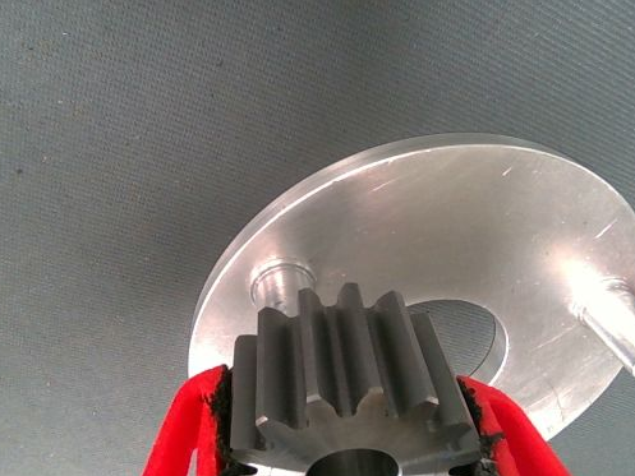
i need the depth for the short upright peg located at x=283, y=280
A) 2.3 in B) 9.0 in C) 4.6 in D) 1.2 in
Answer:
C
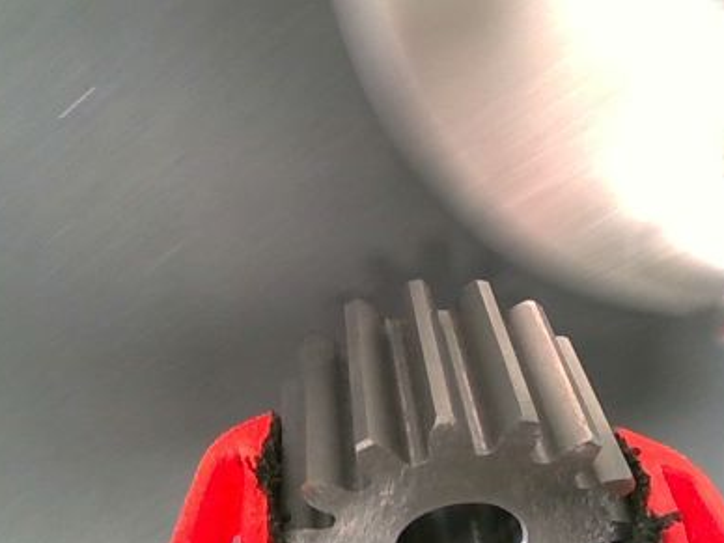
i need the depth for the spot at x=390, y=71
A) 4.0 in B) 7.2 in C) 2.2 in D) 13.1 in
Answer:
A
